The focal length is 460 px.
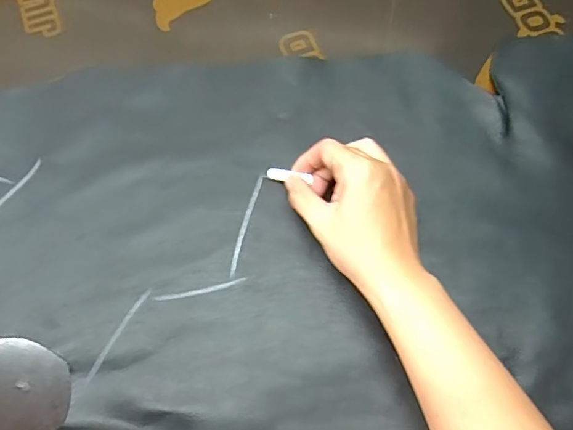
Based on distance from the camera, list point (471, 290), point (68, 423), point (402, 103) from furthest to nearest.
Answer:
1. point (402, 103)
2. point (471, 290)
3. point (68, 423)

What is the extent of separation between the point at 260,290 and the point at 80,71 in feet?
0.92

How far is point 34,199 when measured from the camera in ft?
1.31

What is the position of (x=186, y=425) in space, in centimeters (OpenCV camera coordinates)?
(-7.2, 15.3, 33.3)

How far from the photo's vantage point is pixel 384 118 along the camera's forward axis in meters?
0.42

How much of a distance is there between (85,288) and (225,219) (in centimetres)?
12.7

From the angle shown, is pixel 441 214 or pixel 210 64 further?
pixel 210 64

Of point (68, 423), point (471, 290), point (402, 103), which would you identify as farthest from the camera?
point (402, 103)

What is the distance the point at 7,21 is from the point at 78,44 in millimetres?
84

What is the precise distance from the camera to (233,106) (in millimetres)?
434

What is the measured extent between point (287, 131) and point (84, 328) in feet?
0.78

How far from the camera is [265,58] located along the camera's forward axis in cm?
45.0

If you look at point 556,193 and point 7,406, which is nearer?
point 7,406

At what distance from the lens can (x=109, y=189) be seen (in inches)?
16.00

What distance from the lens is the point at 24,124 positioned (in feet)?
1.39

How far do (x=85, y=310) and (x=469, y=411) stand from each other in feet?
0.95

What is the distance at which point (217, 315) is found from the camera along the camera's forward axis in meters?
0.36

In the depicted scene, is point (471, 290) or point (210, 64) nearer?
point (471, 290)

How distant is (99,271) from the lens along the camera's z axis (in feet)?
1.23

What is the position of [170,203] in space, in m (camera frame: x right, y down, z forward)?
(-0.101, -0.010, 0.399)

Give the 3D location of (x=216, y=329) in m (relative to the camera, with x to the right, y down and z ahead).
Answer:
(-0.055, 0.091, 0.361)

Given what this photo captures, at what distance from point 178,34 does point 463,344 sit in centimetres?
38.9

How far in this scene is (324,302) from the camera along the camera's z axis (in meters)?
0.36
